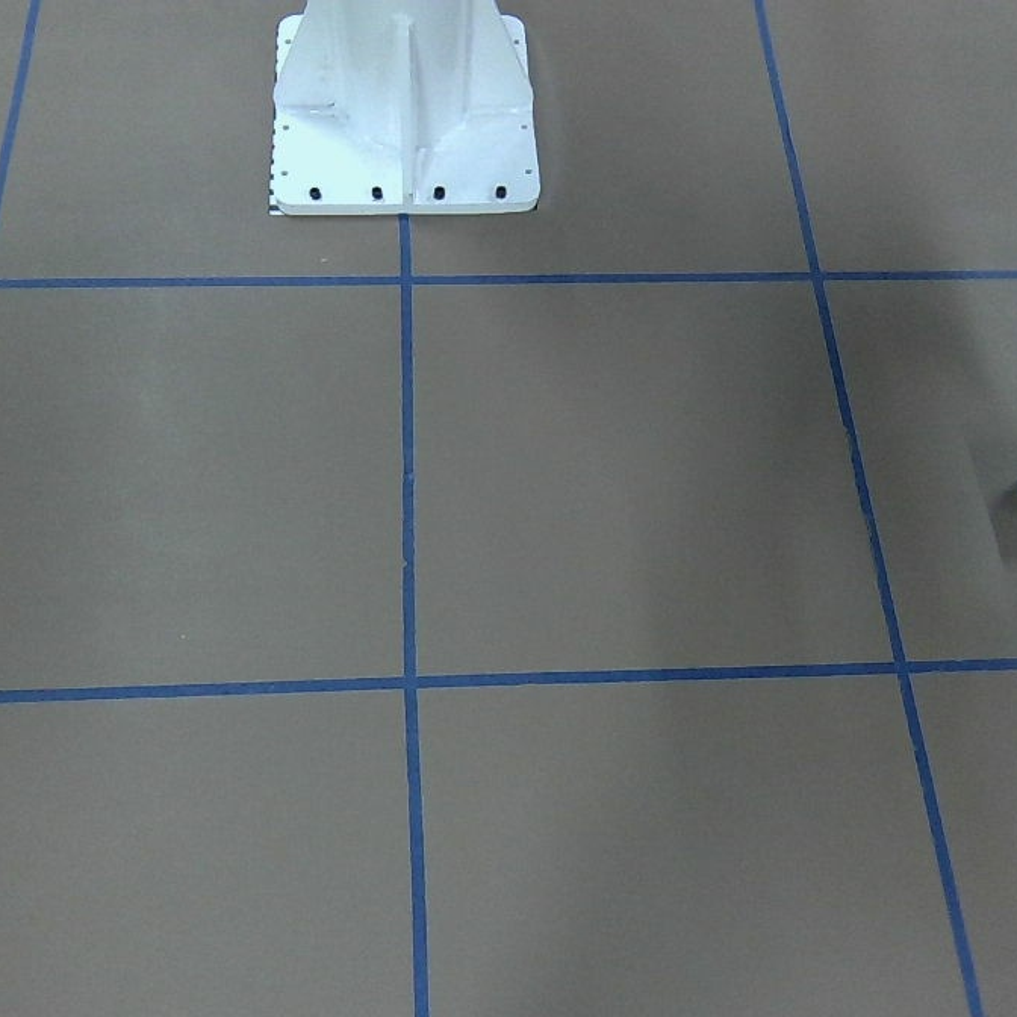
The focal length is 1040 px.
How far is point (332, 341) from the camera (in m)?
0.963
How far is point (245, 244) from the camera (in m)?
1.007
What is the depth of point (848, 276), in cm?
102.1
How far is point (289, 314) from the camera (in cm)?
97.2
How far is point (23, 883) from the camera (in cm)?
75.5
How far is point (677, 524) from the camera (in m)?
0.902
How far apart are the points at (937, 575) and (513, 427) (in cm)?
38.6
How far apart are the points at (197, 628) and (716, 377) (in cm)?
51.5
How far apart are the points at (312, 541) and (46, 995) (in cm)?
38.8
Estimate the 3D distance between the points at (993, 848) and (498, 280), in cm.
64.9
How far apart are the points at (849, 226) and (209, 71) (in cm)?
68.1
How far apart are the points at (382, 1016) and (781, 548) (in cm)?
49.2
